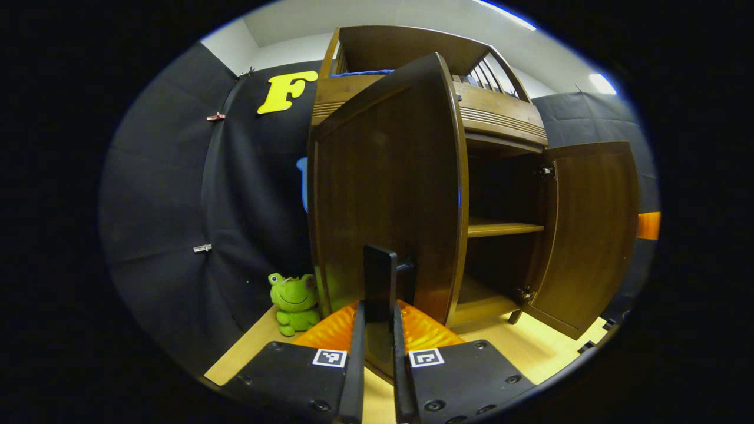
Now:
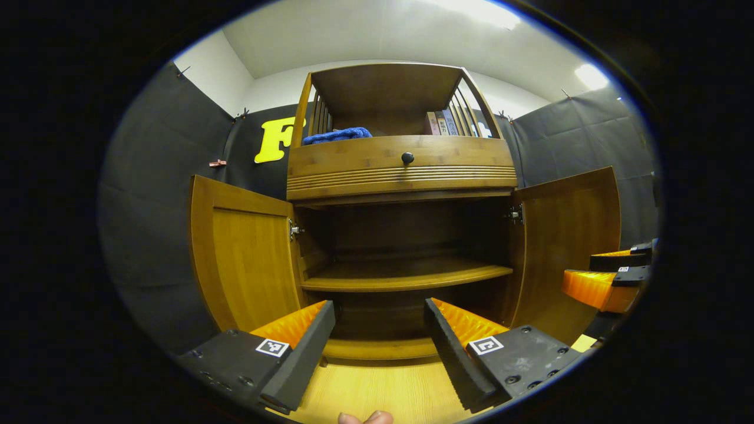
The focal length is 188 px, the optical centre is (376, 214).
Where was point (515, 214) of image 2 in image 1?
[546, 171]
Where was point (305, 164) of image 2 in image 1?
[337, 92]
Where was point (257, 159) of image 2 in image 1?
[260, 110]
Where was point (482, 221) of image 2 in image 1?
[505, 182]
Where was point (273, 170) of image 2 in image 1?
[278, 118]
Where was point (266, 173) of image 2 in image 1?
[270, 123]
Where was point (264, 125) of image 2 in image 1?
[271, 79]
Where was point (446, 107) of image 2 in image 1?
[470, 74]
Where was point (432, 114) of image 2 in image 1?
[457, 77]
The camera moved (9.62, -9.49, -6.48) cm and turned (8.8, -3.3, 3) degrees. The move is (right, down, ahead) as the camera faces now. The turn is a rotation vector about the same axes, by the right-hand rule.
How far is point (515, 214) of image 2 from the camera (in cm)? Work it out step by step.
Match in image 1: (546, 171)
Lens distortion: too large to triangulate
Depth ≈ 35.9 cm
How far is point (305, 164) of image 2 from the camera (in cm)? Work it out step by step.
Match in image 1: (337, 92)
Lens distortion: too large to triangulate
Depth ≈ 41.3 cm
